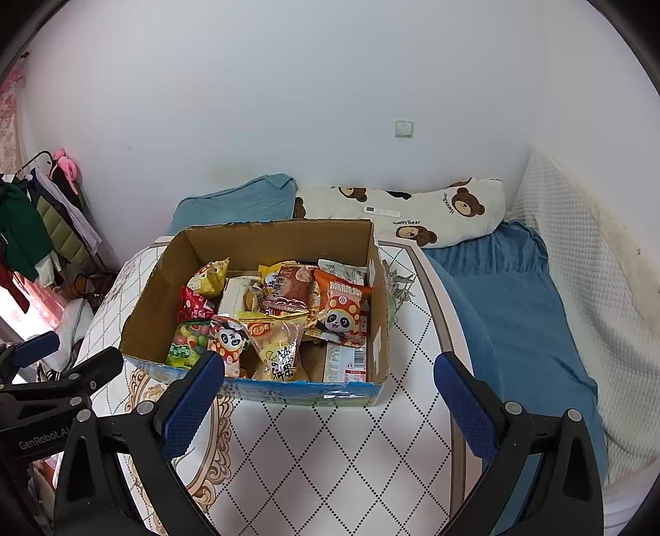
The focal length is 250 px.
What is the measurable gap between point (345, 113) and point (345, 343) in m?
1.001

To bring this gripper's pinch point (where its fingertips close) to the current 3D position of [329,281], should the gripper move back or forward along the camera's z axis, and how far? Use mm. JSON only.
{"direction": "forward", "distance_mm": 212}

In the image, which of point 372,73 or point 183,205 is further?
point 183,205

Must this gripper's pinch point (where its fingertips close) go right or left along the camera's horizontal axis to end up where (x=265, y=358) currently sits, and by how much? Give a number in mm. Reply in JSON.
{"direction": "left", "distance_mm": 77}

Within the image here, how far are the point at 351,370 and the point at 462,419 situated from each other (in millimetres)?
261

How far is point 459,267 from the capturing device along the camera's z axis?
95.1 centimetres

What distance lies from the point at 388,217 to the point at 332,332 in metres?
0.871

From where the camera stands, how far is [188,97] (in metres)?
0.836

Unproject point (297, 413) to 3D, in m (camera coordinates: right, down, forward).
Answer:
(-0.040, 0.176, 0.303)

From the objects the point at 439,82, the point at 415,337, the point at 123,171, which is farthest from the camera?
the point at 123,171

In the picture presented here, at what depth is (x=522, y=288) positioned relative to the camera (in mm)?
813

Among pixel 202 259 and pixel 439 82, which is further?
pixel 439 82

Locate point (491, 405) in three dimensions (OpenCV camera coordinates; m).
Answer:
(0.054, 0.042, 0.064)

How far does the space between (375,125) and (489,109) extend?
1.870 ft

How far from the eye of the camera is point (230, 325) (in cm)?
34.8

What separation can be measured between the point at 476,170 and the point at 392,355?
1158 millimetres

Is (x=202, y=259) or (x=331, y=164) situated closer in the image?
(x=202, y=259)

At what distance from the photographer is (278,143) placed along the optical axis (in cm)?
104.9

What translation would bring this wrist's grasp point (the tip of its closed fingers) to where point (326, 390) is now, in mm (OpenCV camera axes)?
(-3, 74, 111)

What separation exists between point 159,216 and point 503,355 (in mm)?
1895

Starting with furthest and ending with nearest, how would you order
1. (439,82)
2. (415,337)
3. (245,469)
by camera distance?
(439,82) > (415,337) > (245,469)

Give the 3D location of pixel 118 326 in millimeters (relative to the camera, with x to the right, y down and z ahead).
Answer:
(-422, 94, 383)

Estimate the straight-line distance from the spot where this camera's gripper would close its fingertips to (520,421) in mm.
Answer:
97

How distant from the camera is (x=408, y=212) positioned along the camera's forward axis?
1.079 metres

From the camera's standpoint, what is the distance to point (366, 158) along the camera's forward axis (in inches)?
42.75

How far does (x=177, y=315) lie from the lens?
38.2 centimetres

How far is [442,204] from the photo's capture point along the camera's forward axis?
1.033 meters
